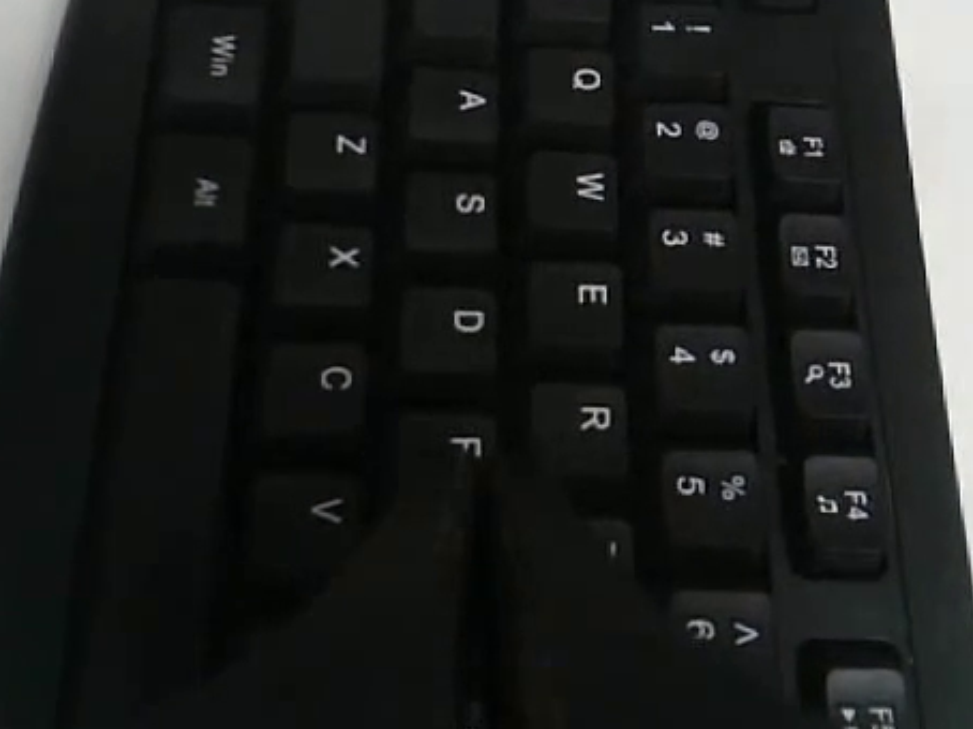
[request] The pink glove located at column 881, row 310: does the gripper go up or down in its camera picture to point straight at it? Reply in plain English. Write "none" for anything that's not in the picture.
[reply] none
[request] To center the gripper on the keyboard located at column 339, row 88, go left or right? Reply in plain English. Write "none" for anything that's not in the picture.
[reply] In the photo, the keyboard located at column 339, row 88 is found to the left of the gripper.
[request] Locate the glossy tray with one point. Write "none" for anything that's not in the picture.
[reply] none
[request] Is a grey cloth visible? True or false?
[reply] false
